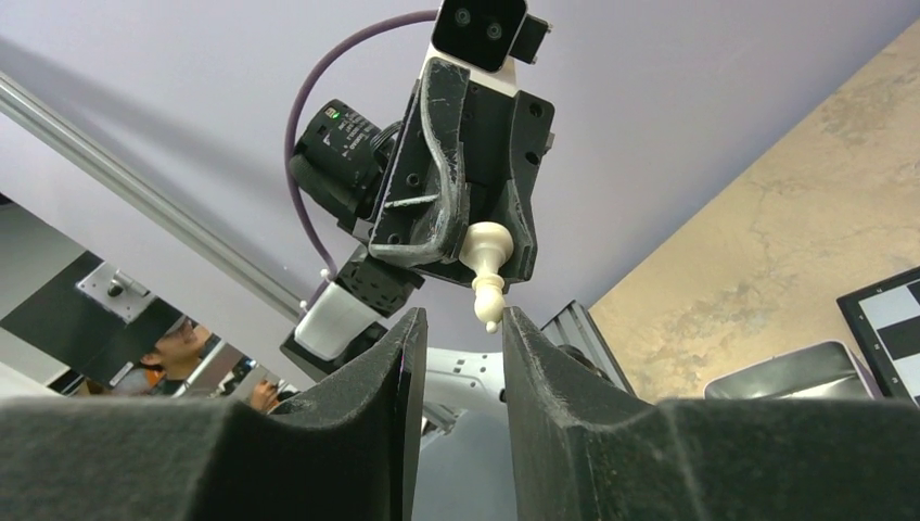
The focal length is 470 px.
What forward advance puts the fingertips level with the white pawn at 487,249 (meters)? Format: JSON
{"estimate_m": 0.020}

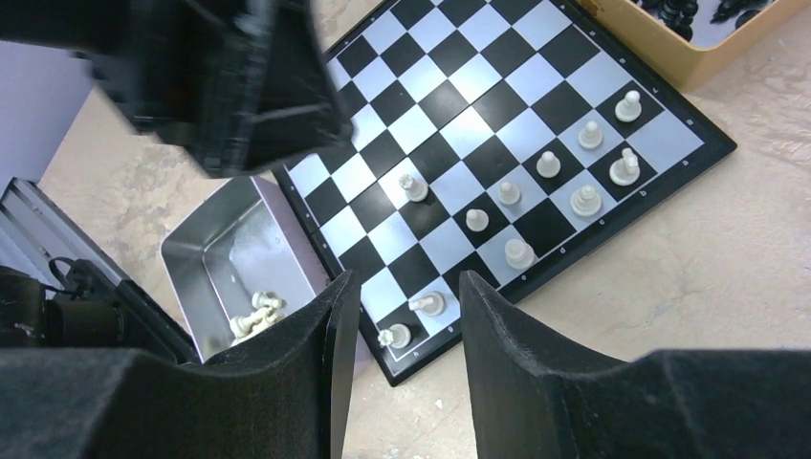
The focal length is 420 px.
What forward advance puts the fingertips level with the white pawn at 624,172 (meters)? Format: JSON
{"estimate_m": 0.116}

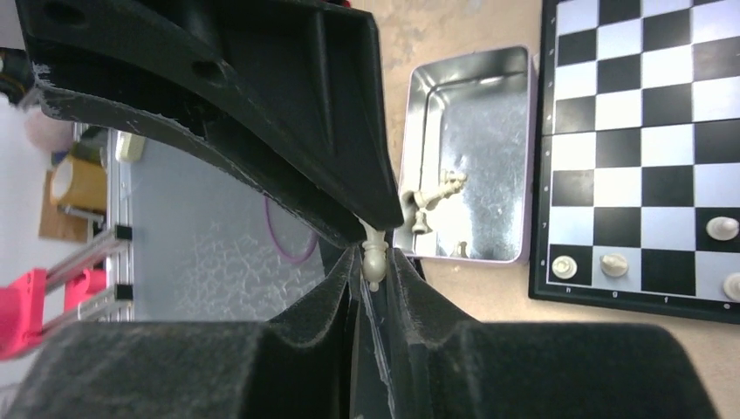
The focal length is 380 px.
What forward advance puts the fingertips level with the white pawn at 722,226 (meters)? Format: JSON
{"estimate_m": 0.071}

